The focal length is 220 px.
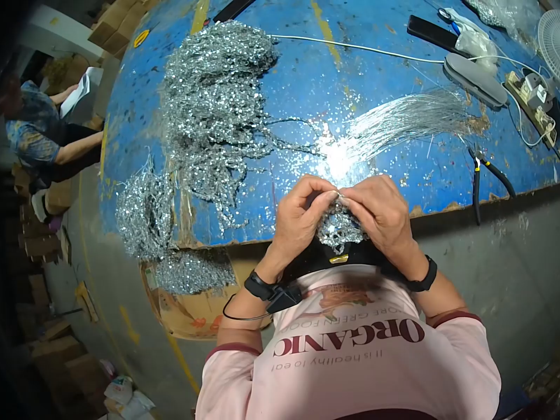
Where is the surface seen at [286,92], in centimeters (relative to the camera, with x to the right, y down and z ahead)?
(0.8, -22.7, 37.2)

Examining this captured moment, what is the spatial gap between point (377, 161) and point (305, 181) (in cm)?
14.6

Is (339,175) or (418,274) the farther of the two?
(339,175)

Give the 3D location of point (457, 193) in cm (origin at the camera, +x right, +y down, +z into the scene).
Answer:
(30.6, -2.7, 28.1)

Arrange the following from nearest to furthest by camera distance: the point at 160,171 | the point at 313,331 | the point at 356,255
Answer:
the point at 313,331 → the point at 160,171 → the point at 356,255

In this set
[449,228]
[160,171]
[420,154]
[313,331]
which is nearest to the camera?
[313,331]

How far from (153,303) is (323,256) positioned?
120.1cm

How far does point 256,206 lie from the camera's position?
389 mm

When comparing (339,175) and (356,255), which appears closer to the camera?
(339,175)

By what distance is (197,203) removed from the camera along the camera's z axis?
1.399 feet

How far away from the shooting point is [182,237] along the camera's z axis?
43.9 centimetres

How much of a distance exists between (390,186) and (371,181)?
0.025 metres

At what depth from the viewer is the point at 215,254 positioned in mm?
1027

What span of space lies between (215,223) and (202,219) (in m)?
0.032

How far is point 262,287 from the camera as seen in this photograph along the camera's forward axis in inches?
12.22

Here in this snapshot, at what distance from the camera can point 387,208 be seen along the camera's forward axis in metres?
0.230

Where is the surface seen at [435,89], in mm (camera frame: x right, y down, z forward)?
(293, -236, 286)

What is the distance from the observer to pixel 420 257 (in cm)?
26.2

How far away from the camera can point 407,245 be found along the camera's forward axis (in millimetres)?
249

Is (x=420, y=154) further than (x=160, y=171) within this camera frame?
No

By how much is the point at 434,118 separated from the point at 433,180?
0.115m

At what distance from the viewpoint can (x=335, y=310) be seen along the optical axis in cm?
27.8

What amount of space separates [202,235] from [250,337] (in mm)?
219
